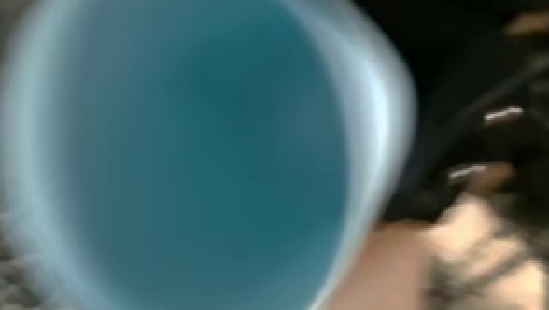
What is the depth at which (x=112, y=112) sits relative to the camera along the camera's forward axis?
135 mm

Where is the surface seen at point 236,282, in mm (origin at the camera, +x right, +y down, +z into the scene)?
(-8, 28, 129)

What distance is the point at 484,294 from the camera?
277.6 cm

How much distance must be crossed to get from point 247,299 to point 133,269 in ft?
0.082

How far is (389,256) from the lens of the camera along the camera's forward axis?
0.799 m

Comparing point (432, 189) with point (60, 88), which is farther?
point (432, 189)

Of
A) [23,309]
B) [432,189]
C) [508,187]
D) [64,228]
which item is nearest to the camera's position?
[64,228]

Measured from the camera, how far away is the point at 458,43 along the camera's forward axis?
19.9 cm

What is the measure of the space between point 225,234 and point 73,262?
0.112ft

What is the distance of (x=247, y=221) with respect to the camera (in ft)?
0.456

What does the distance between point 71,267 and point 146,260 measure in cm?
1.6

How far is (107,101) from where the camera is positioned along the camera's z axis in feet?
0.438

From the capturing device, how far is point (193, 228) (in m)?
0.136

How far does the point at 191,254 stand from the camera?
0.132m

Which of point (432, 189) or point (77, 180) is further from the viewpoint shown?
point (432, 189)

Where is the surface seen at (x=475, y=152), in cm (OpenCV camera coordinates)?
(6.4, -0.1, 19.6)

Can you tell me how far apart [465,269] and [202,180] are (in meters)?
2.901

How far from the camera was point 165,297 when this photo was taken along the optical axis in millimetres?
124

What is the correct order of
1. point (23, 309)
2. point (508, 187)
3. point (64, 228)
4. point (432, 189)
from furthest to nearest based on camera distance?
point (23, 309), point (508, 187), point (432, 189), point (64, 228)

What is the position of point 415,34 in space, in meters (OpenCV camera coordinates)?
(0.046, -0.039, 0.204)

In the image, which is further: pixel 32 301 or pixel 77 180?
pixel 32 301

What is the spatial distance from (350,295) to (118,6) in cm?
59.5
